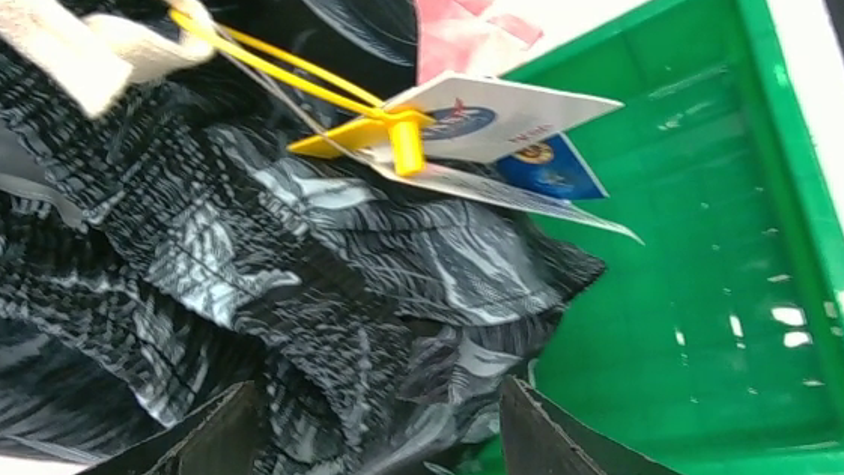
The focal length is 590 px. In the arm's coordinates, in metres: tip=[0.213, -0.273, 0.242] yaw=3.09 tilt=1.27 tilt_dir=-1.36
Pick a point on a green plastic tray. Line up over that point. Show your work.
Green plastic tray: at (704, 353)
Spot straight below the gripper: (650, 451)
Error right in the image ≈ 0.034 m
Error up in the image ≈ 0.049 m
Image right, in the arm's axes = (cos(yaw), sin(yaw)) = (cos(3.09), sin(3.09)) = (-0.999, 0.052)
Image up, in the arm's axes = (-sin(yaw), cos(yaw)) = (-0.052, -0.999)
Move = error right * image right + error up * image up = 0.034 * (-0.999, 0.052) + 0.049 * (-0.052, -0.999) = (-0.037, -0.047) m
Target = tip + move = (0.213, -0.273) + (-0.037, -0.047) = (0.176, -0.320) m
Length of the move = sqrt((-0.037)^2 + (-0.047)^2) = 0.060 m
Already lined up (within 0.02 m)? 0.060 >= 0.02, so no
